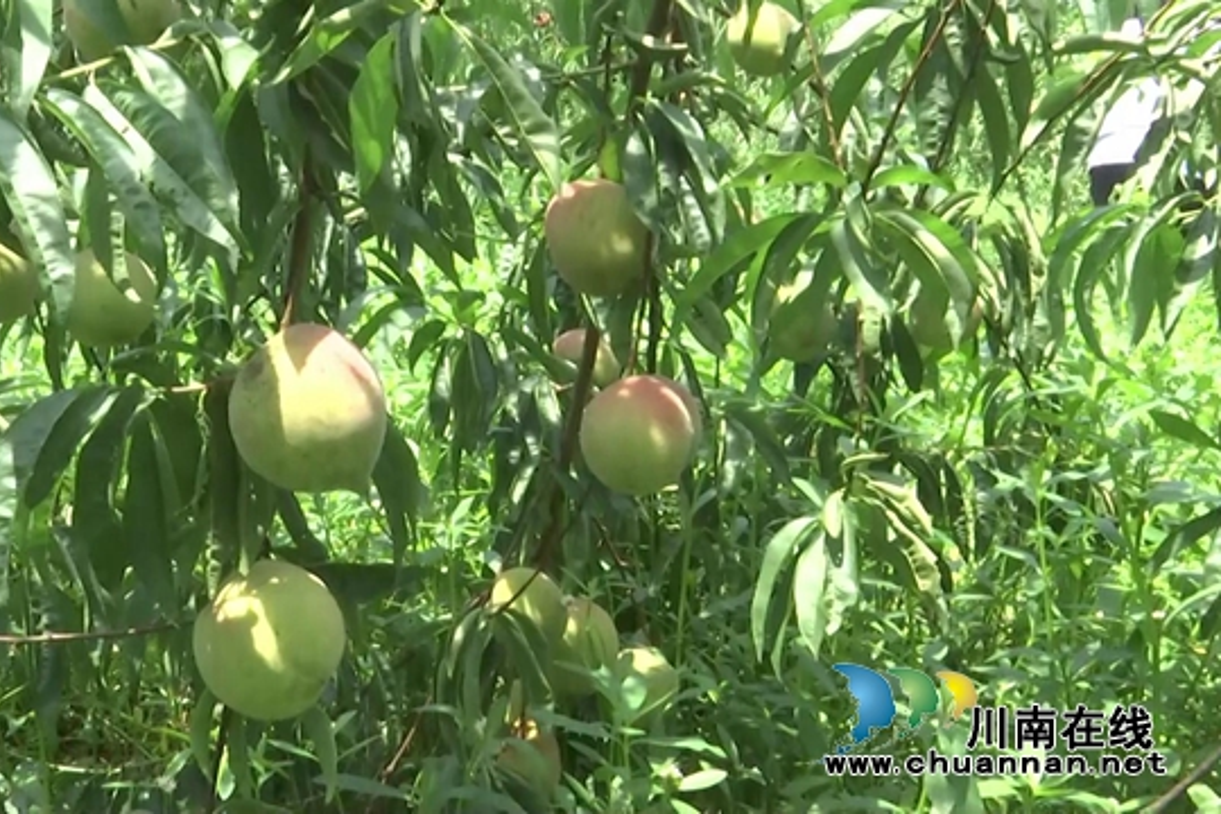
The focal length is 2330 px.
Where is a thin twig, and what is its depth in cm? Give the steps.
Location: (301, 240)
Edges: (286, 326), (310, 150)
Size in pixels = √((310 − 286)² + (326 − 150)²) = 178 px
Actual size ≈ 10.1 cm
Distance = focal length × actual size / size in pixels = 2330 × 10.1 / 178 = 132.2 cm
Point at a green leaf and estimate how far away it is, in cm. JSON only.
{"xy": [26, 195], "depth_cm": 102.3}
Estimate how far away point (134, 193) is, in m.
1.078
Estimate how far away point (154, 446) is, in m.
1.312
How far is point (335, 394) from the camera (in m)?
1.233
